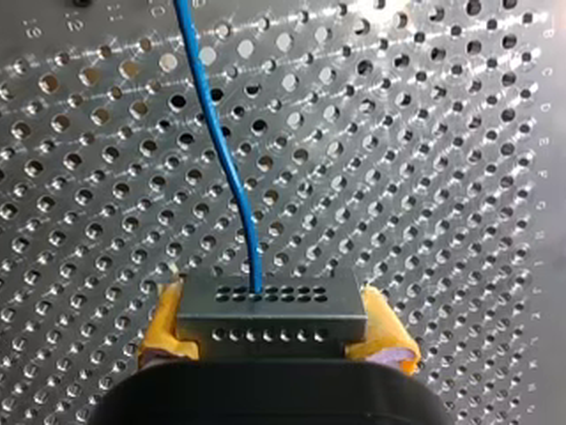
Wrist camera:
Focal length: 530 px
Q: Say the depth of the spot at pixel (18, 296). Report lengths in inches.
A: 11.8 inches
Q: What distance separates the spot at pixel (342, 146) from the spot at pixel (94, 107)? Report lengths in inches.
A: 5.3 inches
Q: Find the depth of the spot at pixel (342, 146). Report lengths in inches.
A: 11.8 inches
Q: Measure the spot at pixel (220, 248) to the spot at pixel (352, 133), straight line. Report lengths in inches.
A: 3.9 inches
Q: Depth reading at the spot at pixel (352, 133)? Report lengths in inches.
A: 11.7 inches
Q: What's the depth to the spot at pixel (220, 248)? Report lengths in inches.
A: 12.1 inches
